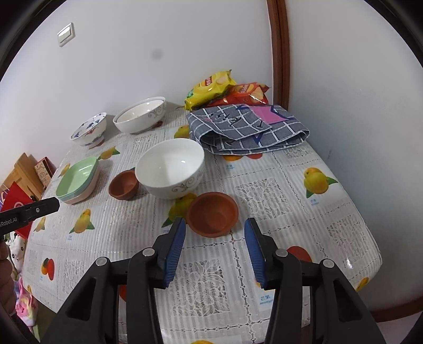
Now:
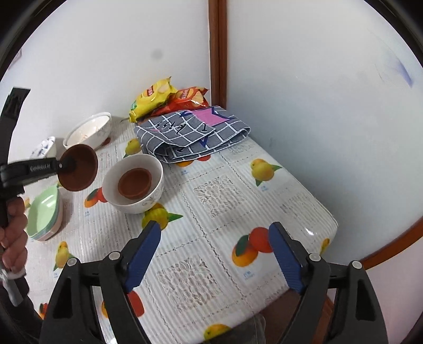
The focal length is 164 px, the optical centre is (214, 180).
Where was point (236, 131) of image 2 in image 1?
[293, 132]
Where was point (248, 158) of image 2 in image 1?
[302, 165]
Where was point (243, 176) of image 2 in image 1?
[293, 183]
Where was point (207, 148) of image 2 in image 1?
[259, 146]
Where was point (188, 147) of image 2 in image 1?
[239, 141]
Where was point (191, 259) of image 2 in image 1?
[208, 263]
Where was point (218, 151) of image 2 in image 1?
[271, 151]
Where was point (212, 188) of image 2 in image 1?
[256, 190]
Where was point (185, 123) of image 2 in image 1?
[240, 117]
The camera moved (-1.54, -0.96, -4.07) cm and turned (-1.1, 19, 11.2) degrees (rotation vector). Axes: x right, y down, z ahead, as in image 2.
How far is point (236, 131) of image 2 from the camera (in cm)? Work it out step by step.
In image 1: (293, 132)
Lens distortion: too large to triangulate
Depth by eye ~ 37.6 cm
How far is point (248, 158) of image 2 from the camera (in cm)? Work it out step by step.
In image 1: (302, 165)
Lens distortion: too large to triangulate
Depth by eye ~ 38.0 cm
